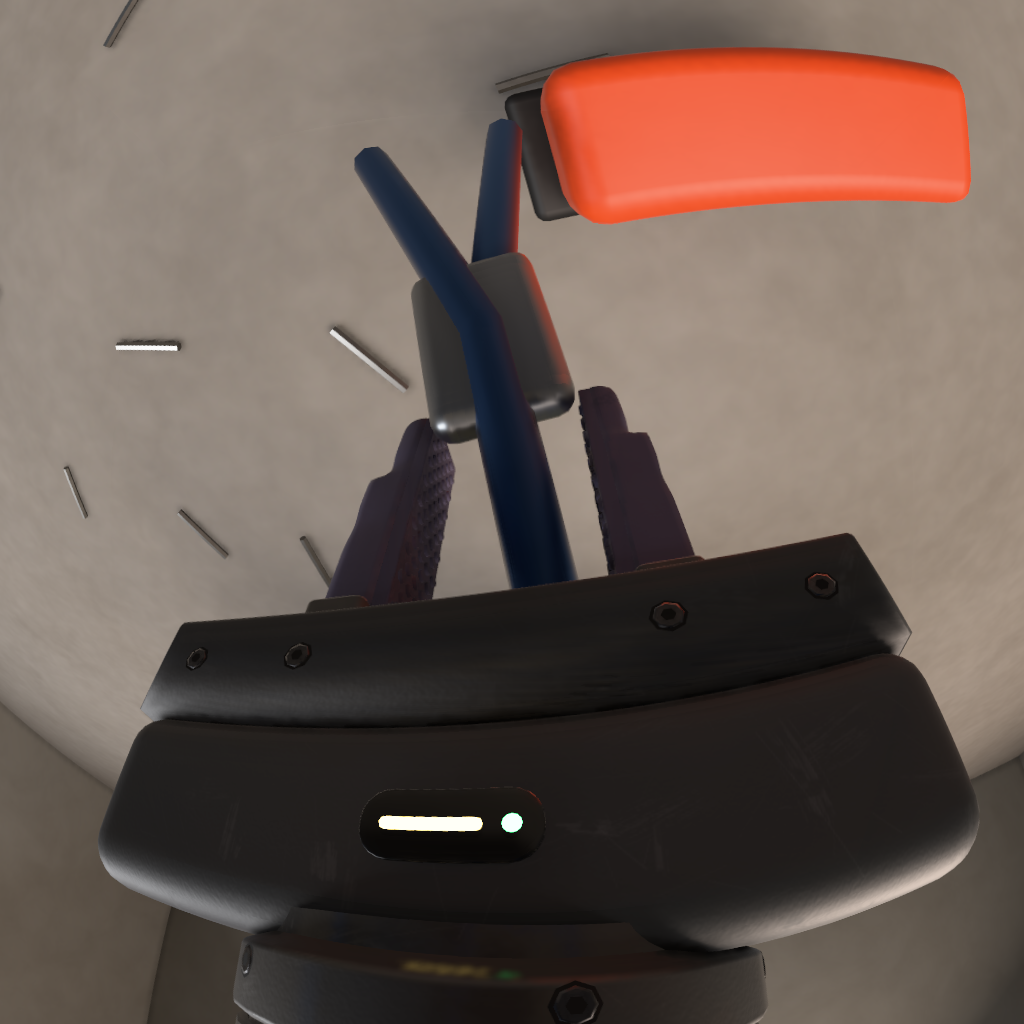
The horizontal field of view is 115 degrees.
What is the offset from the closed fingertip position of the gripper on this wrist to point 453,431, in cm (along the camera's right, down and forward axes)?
(-1.6, 0.3, -2.0)

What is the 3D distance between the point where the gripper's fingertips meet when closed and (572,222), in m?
0.334

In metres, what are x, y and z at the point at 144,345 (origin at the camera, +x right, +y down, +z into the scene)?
(-0.411, -0.186, 0.447)

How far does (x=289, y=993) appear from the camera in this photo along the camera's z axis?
26 millimetres

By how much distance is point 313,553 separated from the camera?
639 mm

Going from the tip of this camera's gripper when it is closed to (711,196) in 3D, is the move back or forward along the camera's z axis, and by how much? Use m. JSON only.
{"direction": "forward", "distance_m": 0.055}

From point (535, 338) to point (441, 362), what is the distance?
0.086 ft

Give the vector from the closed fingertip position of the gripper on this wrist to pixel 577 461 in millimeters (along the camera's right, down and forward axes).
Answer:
(70, -30, 396)

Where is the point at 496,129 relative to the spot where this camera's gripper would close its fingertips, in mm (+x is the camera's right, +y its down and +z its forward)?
(-7, -137, 23)

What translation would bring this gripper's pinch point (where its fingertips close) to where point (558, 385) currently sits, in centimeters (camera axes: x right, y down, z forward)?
(1.1, -0.8, -2.3)

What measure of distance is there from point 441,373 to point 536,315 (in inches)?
1.22

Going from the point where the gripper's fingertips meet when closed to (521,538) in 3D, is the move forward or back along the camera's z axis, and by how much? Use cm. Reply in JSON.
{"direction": "back", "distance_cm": 3.8}

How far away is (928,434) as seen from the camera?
49.6 cm

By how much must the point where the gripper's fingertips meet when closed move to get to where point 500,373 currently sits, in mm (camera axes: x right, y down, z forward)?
(-3, -11, -24)

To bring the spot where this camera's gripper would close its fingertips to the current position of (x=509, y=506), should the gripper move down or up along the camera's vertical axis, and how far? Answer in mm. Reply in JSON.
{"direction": "down", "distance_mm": 23}

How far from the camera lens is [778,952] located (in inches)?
55.36

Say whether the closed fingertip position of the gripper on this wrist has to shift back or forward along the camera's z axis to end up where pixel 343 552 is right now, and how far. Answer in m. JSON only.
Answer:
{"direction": "back", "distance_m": 0.046}

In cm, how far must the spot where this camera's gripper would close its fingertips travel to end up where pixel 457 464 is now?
40.8

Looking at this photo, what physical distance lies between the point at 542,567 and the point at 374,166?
0.174 m

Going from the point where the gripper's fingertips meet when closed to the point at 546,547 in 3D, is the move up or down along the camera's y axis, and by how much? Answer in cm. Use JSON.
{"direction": "down", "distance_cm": 3.2}
